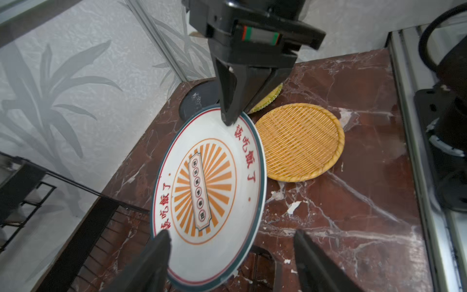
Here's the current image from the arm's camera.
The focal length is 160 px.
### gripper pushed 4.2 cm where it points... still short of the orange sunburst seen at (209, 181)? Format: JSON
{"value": true}

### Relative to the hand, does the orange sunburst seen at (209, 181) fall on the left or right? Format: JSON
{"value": "left"}

